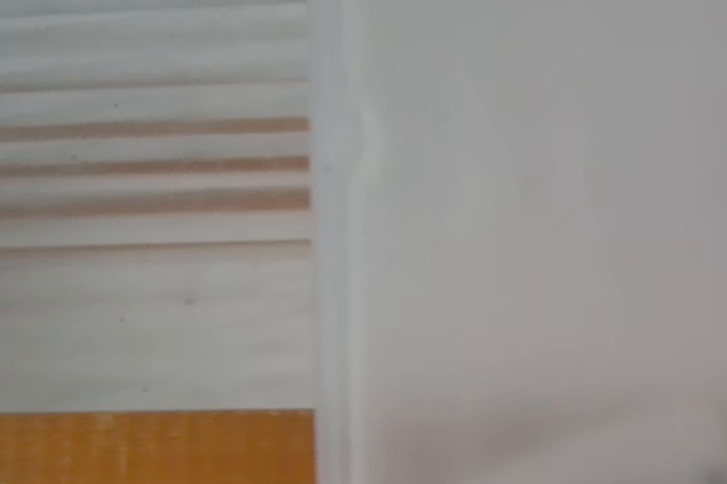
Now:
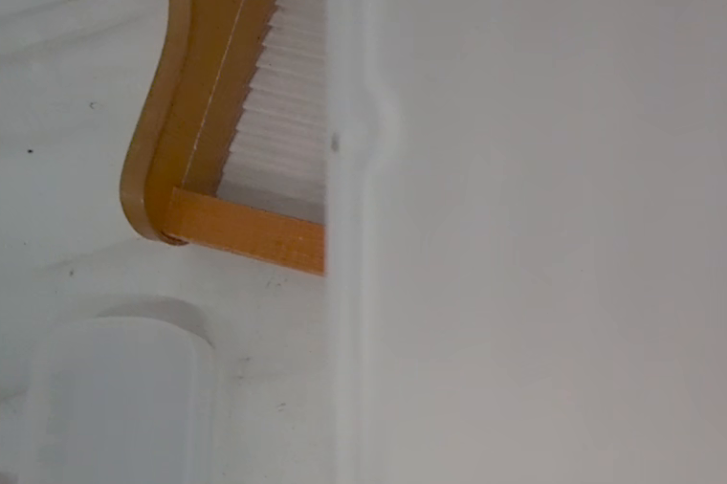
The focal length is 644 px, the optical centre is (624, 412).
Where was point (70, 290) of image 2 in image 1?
out of view
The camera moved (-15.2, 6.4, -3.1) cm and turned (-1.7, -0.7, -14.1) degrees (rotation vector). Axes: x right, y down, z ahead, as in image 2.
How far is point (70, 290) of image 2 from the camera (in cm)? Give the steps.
In image 1: out of view, so can't triangulate
Estimated depth: about 29.5 cm
